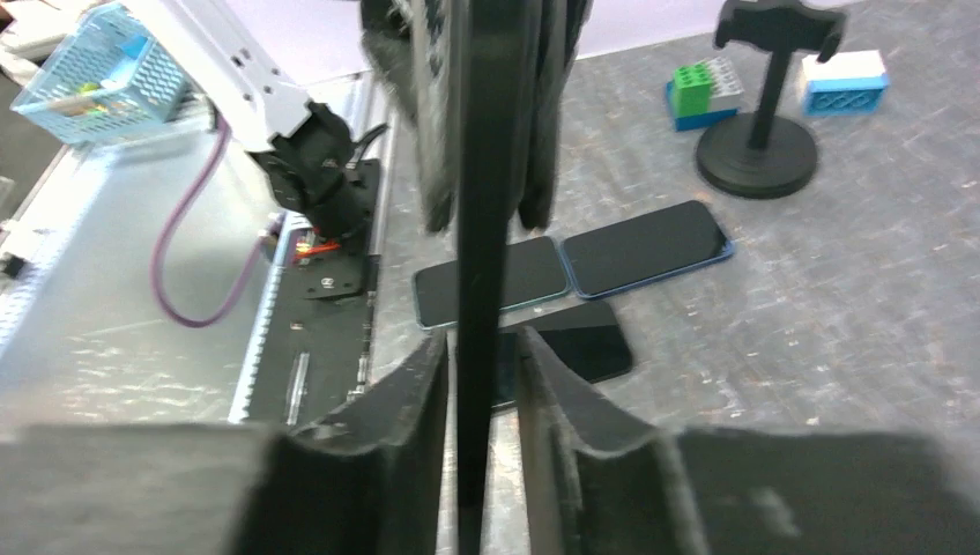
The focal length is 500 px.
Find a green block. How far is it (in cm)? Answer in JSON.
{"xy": [692, 75], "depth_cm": 51.1}
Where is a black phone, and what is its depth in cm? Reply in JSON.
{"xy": [580, 330], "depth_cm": 43.3}
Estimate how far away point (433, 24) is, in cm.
8.6
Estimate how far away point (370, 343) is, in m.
0.478
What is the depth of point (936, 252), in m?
0.408
